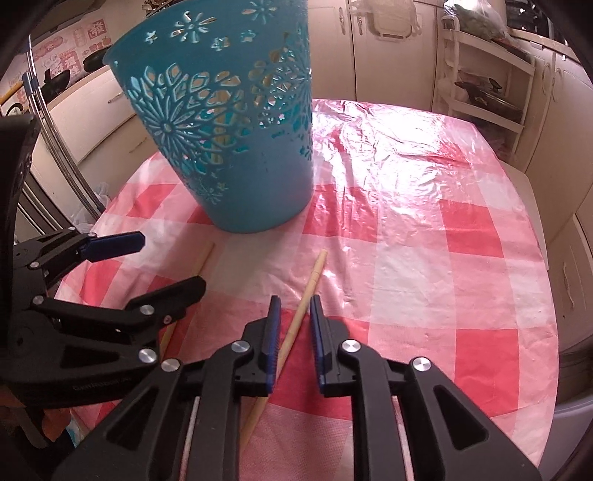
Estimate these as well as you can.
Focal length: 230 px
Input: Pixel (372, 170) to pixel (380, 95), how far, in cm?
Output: 93.8
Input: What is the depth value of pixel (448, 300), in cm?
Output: 11.5
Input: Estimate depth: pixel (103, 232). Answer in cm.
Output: 20.7
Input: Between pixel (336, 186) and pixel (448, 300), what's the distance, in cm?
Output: 12.7
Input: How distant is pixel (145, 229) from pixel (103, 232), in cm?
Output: 8.6
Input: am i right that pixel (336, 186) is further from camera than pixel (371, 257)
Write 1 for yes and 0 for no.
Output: 1
